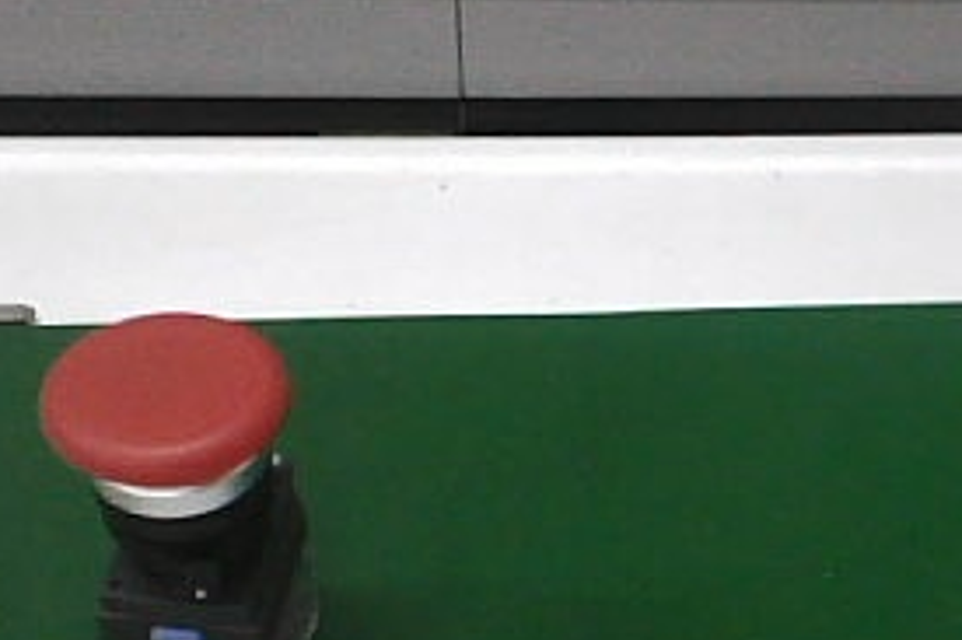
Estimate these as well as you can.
Suppose the green conveyor belt @ (876, 550) gets towed away from the red button @ (162, 400). Which side of the green conveyor belt @ (876, 550) is at the front, right or left?
=> right
Suppose the planner flips the frame vertically. Which side, left or right, holds the green conveyor belt @ (876, 550)?
=> right
A graduated filter darkens the photo progressively toward its bottom edge. Which of the red button @ (162, 400) or the green conveyor belt @ (876, 550) gets darkened more?
=> the green conveyor belt
